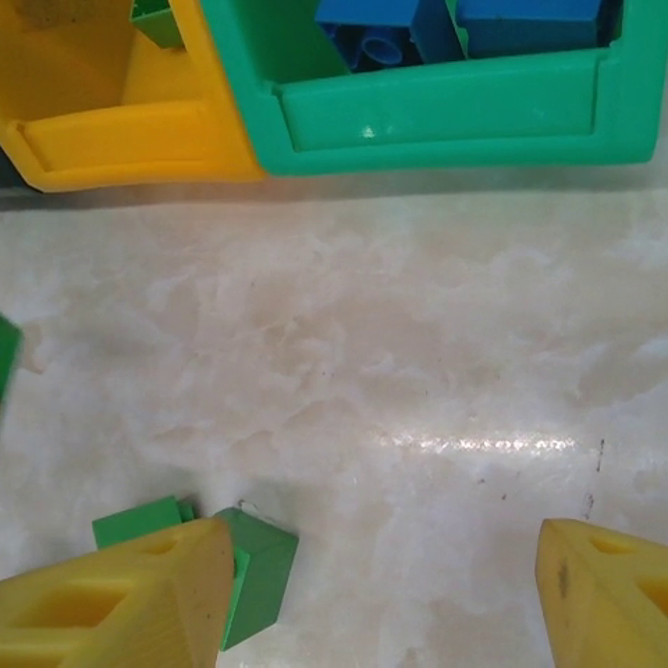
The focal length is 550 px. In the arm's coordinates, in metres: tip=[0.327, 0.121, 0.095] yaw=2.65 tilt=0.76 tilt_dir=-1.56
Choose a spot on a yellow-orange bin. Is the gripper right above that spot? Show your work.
Yellow-orange bin: at (34, 70)
Spot straight below the gripper: (496, 502)
Offset right in the image ≈ -0.169 m
Offset up in the image ≈ 0.169 m
Image right, in the arm's axes = (cos(yaw), sin(yaw)) = (cos(2.65), sin(2.65)) = (-0.882, 0.472)
Image up, in the arm's axes = (-sin(yaw), cos(yaw)) = (-0.472, -0.882)
Move = offset right · image right + offset up · image up = -0.169 · (-0.882, 0.472) + 0.169 · (-0.472, -0.882) = (0.069, -0.229) m
New position = tip + move = (0.327, 0.121) + (0.069, -0.229) = (0.396, -0.108) m
Length of the move = √(0.069² + (-0.229)²) = 0.239 m
Lined up (within 0.02 m)? 0.239 ≥ 0.02, so no
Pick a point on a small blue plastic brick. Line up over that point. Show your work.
Small blue plastic brick: at (376, 34)
Spot straight below the gripper: (496, 502)
Offset right in the image ≈ -0.017 m
Offset up in the image ≈ 0.136 m
Image right, in the arm's axes = (cos(yaw), sin(yaw)) = (cos(2.65), sin(2.65)) = (-0.882, 0.472)
Image up, in the arm's axes = (-sin(yaw), cos(yaw)) = (-0.472, -0.882)
Move = offset right · image right + offset up · image up = -0.017 · (-0.882, 0.472) + 0.136 · (-0.472, -0.882) = (-0.049, -0.128) m
New position = tip + move = (0.327, 0.121) + (-0.049, -0.128) = (0.278, -0.007) m
Length of the move = √((-0.049)² + (-0.128)²) = 0.137 m
Lined up before moving (within 0.02 m)? 0.137 ≥ 0.02, so no
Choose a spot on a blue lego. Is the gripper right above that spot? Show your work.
Blue lego: at (503, 27)
Spot straight below the gripper: (496, 502)
Offset right in the image ≈ 0.016 m
Offset up in the image ≈ 0.137 m
Image right, in the arm's axes = (cos(yaw), sin(yaw)) = (cos(2.65), sin(2.65)) = (-0.882, 0.472)
Image up, in the arm's axes = (-sin(yaw), cos(yaw)) = (-0.472, -0.882)
Move = offset right · image right + offset up · image up = 0.016 · (-0.882, 0.472) + 0.137 · (-0.472, -0.882) = (-0.079, -0.113) m
New position = tip + move = (0.327, 0.121) + (-0.079, -0.113) = (0.248, 0.008) m
Length of the move = √((-0.079)² + (-0.113)²) = 0.138 m
Lined up (within 0.02 m)? 0.138 ≥ 0.02, so no
